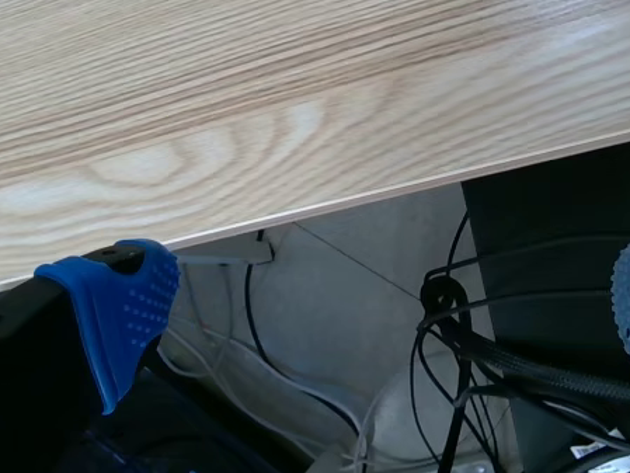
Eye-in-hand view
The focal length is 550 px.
Could you estimate how far the point at 6,445 is from the camera? In inches, please.
2.9 inches
depth from camera for the point at 498,386
In inches, please.
14.8 inches
Check whether the distance from the camera to the point at 285,425 exceeds 20 inches.
yes
camera to the point at 421,236 distance pls
In inches, please.
36.0 inches
Depth reading at the point at 2,117? In inches, please.
8.5 inches
Of the point at 552,112 and the point at 100,445, which has the smaller depth?
the point at 552,112
Between the point at 421,236 and the point at 6,445, how far is it? In inches, please.
34.2 inches
Estimate how far the point at 552,112 lies from the point at 285,425 in the physical scene. In inches, please.
35.5 inches
